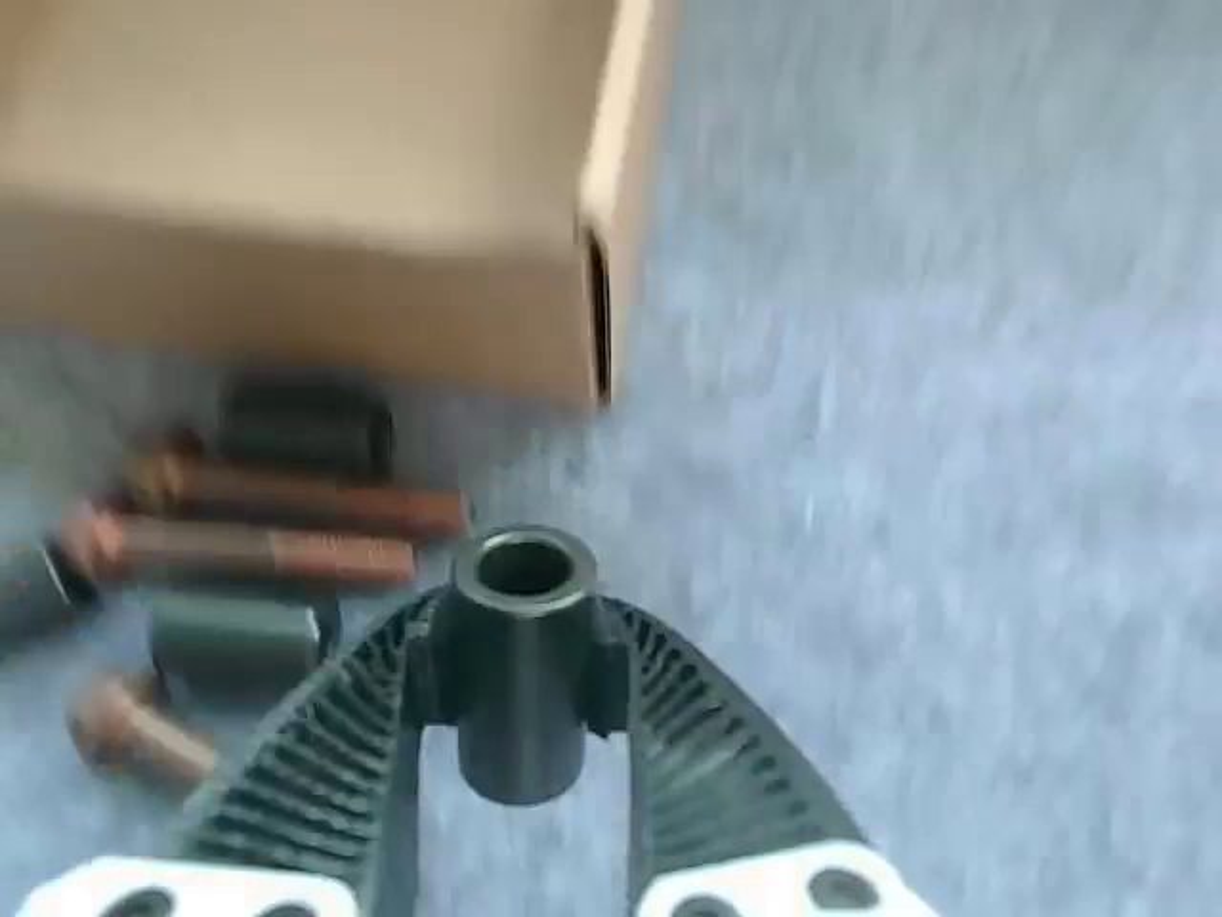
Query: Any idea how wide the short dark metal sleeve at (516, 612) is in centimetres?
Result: 1.9
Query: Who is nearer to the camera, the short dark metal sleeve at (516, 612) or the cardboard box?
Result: short dark metal sleeve
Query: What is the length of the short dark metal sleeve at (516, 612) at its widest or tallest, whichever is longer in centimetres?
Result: 3.8
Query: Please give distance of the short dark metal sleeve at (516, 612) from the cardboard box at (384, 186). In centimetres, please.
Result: 18.2
